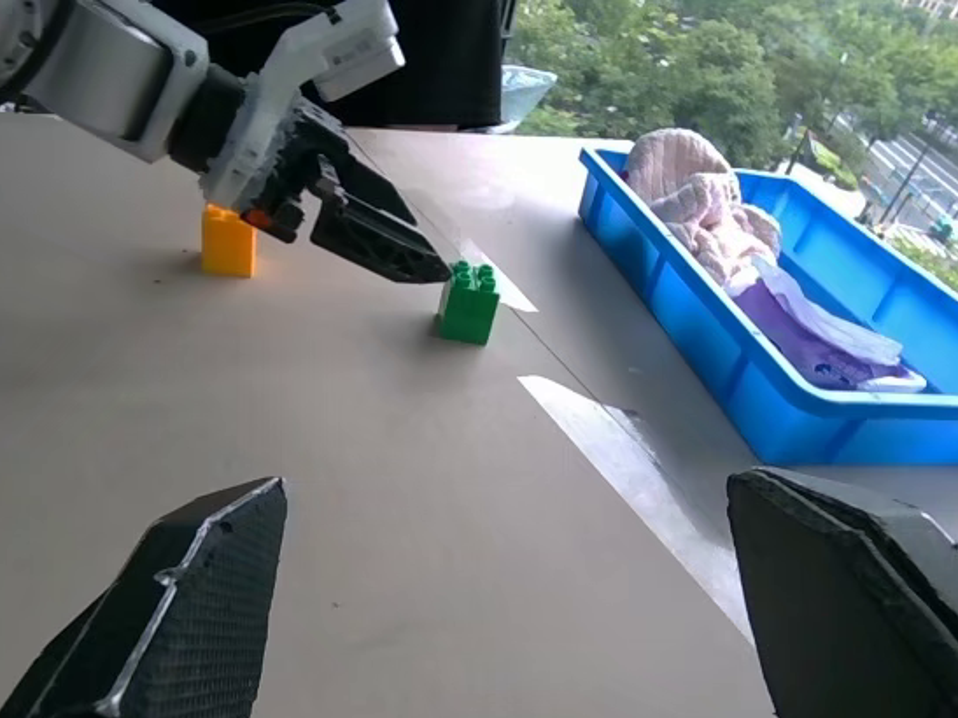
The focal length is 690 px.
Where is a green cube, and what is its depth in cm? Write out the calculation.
Position in the image: (470, 298)
Edges: (461, 339), (474, 278)
Size in the image = sqrt((474 - 461)^2 + (339 - 278)^2) = 62 px
Actual size: about 3.9 cm
Depth = focal length * actual size / size in the image = 690 * 3.9 / 62 = 43.4 cm
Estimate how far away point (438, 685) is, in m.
0.249
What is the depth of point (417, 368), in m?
0.392
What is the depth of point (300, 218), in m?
0.355
